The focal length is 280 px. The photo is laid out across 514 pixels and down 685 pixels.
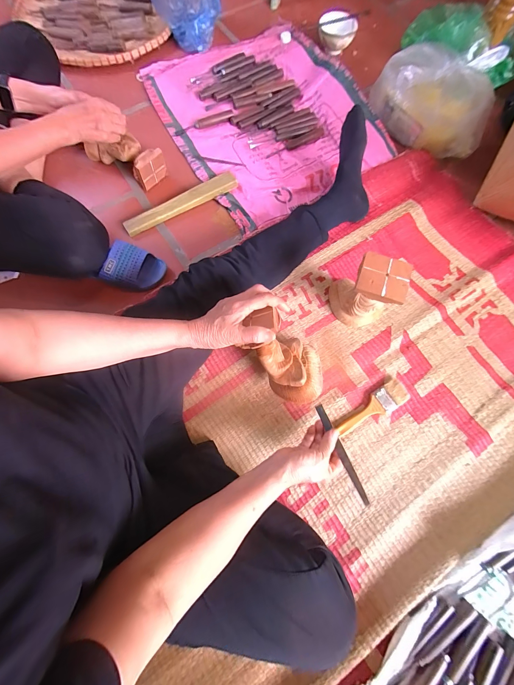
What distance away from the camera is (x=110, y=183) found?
27.19 inches

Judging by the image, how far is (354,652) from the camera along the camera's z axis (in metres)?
0.414

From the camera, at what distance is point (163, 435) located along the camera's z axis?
0.465m

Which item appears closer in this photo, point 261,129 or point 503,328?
point 503,328

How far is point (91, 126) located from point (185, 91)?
353mm

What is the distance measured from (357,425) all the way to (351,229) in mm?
438

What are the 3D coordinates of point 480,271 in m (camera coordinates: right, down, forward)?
(0.495, -0.158, 0.617)

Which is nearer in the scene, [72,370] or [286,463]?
[72,370]

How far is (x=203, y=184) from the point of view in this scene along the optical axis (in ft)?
2.152

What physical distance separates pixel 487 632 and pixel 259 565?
1.292 ft

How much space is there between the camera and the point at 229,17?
2.795ft

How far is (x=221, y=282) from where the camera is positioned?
47.2 cm

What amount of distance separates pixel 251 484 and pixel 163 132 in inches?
33.15

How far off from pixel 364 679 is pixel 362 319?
578 millimetres

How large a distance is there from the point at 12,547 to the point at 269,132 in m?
0.889

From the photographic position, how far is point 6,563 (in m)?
0.170

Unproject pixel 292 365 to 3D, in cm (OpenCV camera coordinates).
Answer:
(6.1, 3.9, 48.4)

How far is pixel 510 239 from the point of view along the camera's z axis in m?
0.639

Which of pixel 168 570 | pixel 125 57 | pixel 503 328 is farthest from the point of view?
pixel 125 57

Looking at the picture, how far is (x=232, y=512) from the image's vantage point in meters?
0.355

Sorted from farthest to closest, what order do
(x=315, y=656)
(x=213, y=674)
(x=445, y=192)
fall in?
(x=445, y=192) > (x=213, y=674) > (x=315, y=656)

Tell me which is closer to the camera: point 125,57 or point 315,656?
point 315,656

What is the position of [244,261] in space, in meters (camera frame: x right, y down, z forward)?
(-0.022, -0.151, 0.518)
